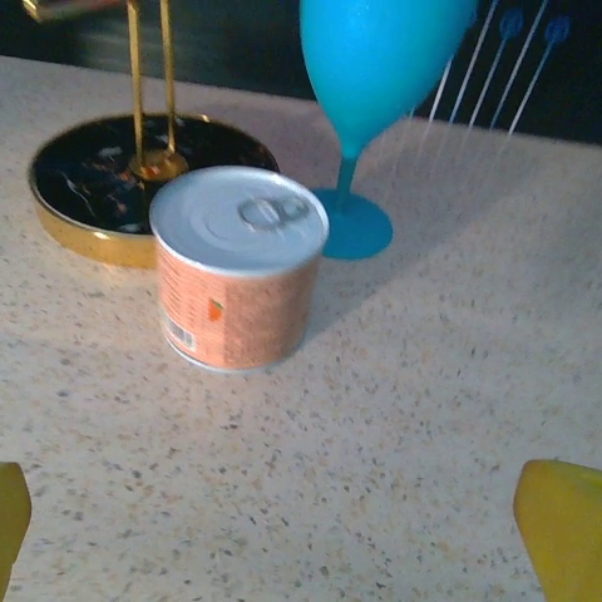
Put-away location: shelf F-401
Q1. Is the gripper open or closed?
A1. Open

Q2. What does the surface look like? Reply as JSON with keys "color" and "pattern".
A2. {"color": "light beige", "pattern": "speckled"}

Q3. Say which of the blue goblet located at (368, 100) and the orange can located at (238, 267) is closer to the gripper's fingertips.
A3. orange can

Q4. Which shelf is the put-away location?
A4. The put-away location is shelf F-401.

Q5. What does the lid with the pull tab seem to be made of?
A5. Silvery metal

